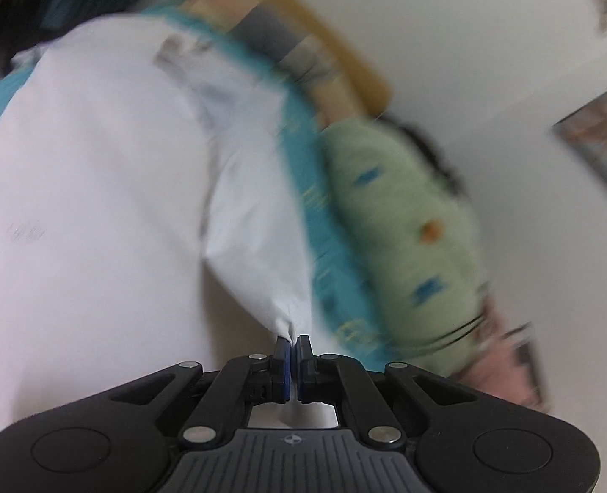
The actual distance between the point at [106, 229] and the point at [393, 39] is close to 50in.
The actual distance between the point at [322, 141] and the point at [310, 63] is close to 12in.
The actual distance between the point at [184, 253] and the point at [161, 130] is close to 6in.
From the look of it, the point at [299, 52] is 30in from the camera.
The depth of the point at [184, 253] is 11in.
The range from the camera to the point at [106, 229] is 9in.
The estimated depth of the point at [161, 130] from the camera is 13in.
